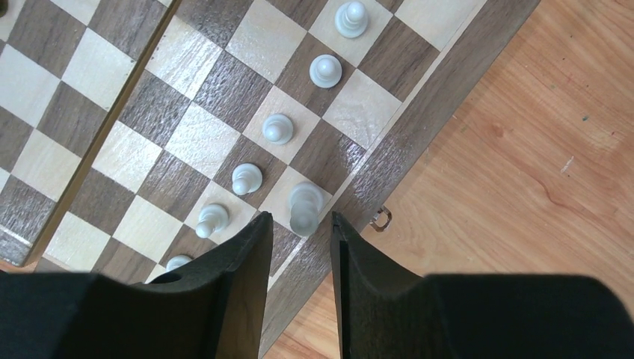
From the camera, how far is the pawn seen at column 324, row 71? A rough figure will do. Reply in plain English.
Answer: Somewhere near 15 centimetres.
